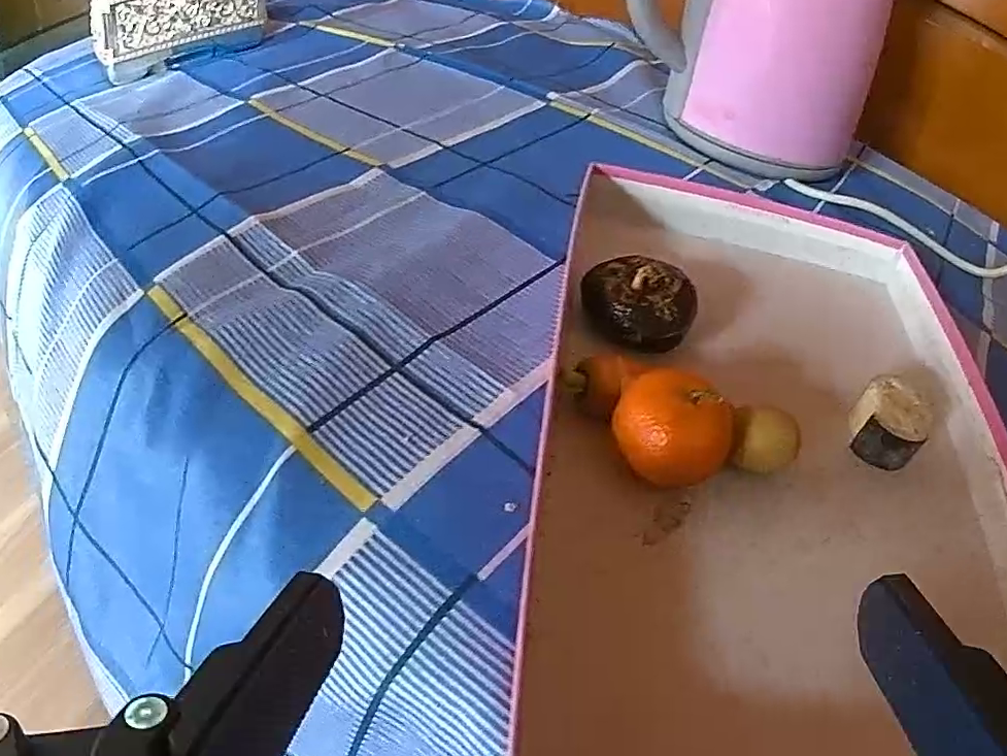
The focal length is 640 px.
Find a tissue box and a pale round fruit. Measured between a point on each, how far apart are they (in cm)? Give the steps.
Tissue box: at (179, 9), depth ≈ 38.5 cm
Pale round fruit: at (767, 439), depth ≈ 20.5 cm
Offset in the image plane ≈ 54.6 cm
Depth offset = 38.5 - 20.5 = 18.0 cm
Distance = √(offset in the image plane² + depth offset²) = √(54.6² + 18.0²) = 57.5 cm
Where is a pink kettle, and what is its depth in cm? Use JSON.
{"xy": [785, 4], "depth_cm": 32.5}
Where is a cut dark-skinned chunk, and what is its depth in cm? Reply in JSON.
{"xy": [888, 422], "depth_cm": 22.3}
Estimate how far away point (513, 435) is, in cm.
21.3
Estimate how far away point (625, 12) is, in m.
0.585
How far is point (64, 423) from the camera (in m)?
0.211
